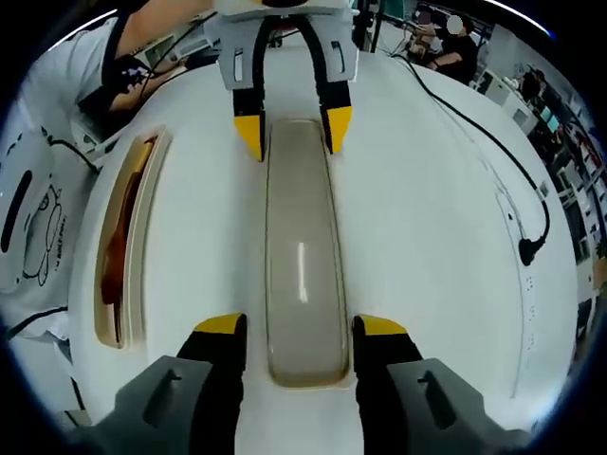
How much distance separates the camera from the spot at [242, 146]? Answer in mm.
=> approximately 182 mm
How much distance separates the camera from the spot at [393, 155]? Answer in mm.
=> approximately 180 mm
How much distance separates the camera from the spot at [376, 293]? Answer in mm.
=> approximately 127 mm
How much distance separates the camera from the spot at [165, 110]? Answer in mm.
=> approximately 230 mm
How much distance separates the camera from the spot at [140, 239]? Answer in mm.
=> approximately 133 mm
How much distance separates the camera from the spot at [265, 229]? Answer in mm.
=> approximately 146 mm
